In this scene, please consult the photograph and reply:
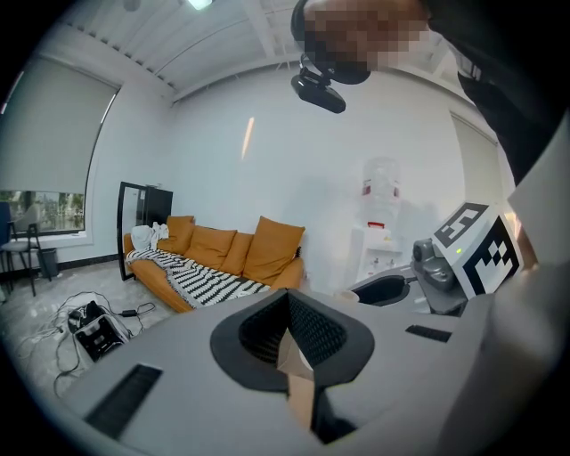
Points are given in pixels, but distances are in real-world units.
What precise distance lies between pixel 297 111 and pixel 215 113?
1.15 m

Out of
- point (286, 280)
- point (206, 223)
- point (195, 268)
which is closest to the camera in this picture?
point (286, 280)

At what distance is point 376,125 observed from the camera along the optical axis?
93.6 cm

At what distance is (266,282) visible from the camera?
908 millimetres

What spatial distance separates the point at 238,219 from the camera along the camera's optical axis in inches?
51.09

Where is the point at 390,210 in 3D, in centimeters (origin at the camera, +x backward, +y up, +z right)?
(-72.5, 8.7, 68.5)

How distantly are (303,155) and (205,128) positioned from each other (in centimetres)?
143.5

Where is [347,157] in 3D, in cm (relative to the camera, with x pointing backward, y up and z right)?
(-102.8, 58.5, 55.5)

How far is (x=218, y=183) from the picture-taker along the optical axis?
1354 mm

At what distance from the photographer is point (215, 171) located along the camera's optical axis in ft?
4.49

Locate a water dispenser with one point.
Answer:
(378, 214)

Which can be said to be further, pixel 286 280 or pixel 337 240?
pixel 337 240

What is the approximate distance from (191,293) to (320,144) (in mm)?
1504

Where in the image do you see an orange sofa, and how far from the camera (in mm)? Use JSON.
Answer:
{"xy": [223, 255], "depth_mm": 1063}

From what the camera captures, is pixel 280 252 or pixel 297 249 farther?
pixel 297 249

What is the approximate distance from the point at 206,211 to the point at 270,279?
1.08 m

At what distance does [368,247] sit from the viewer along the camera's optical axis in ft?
2.42

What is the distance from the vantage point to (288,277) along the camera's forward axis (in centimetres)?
73.6

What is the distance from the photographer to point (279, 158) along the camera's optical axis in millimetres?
1180
